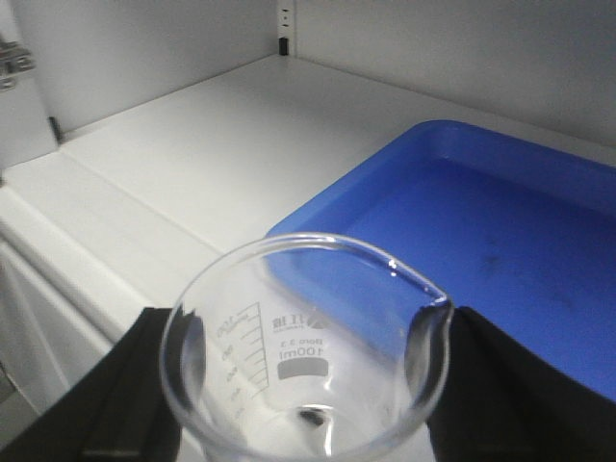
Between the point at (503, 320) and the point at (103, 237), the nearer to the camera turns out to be the point at (503, 320).
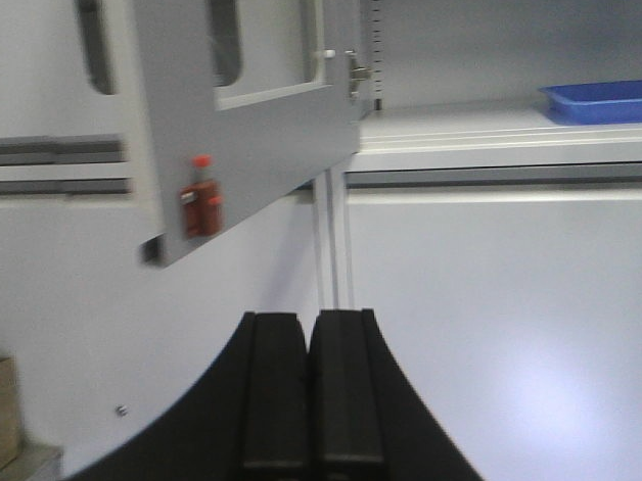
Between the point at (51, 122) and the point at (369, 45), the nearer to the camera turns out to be the point at (51, 122).
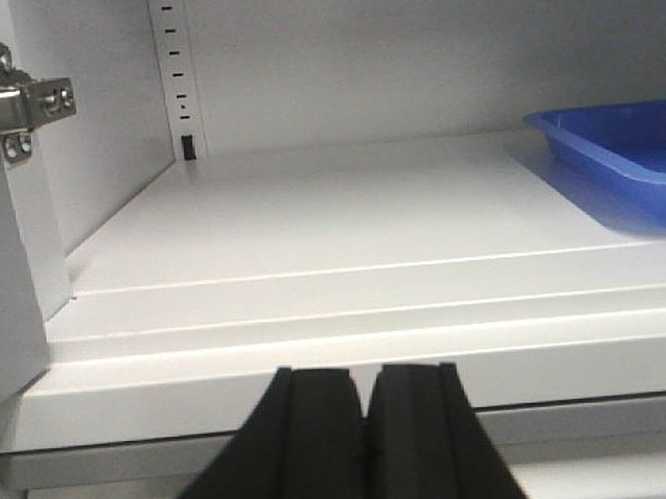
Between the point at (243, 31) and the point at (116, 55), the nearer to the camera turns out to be the point at (116, 55).
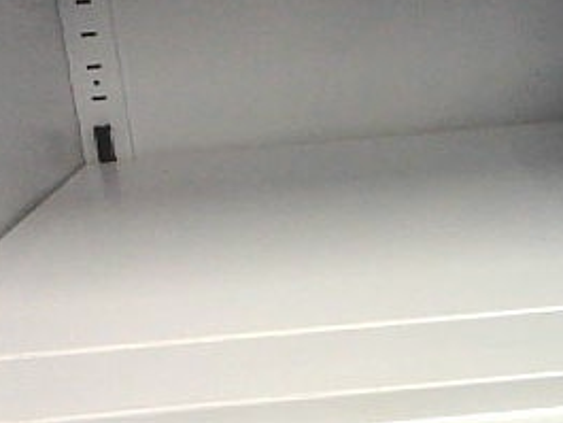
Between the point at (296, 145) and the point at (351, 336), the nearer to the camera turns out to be the point at (351, 336).
